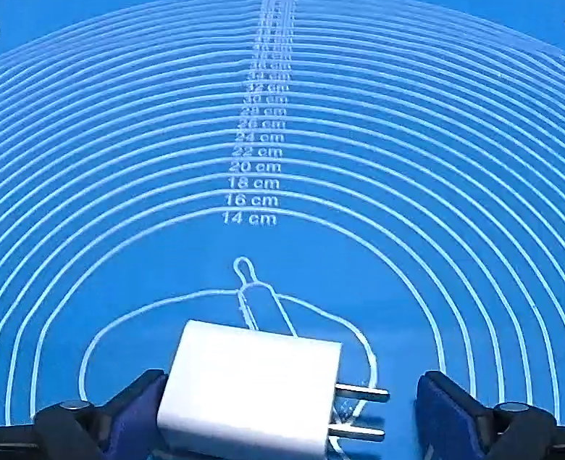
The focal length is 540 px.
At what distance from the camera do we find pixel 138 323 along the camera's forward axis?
0.586 feet

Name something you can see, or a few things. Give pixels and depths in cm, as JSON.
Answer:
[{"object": "metal prongs", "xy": [360, 432], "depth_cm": 14.1}, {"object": "white plastic plug adapter", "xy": [250, 404], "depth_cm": 13.3}]

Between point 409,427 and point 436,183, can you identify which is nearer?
point 409,427

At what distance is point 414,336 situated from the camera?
17.1cm

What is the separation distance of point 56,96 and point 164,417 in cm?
21.2

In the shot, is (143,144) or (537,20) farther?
(537,20)

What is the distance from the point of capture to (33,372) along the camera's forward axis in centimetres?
16.7

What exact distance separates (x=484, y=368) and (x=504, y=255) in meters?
0.05

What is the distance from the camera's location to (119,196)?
0.22 meters

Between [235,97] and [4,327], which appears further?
[235,97]

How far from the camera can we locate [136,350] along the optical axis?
0.17 metres

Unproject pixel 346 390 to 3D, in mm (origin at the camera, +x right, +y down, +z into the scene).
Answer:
(18, 45, 148)

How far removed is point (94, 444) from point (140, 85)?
0.744 feet

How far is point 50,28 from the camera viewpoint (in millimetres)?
330

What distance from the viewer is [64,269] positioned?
0.20 metres

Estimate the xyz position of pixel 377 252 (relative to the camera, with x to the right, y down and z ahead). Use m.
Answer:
(0.034, 0.008, 0.194)

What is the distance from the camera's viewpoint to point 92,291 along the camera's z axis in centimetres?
18.8

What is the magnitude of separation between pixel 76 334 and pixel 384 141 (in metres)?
0.15
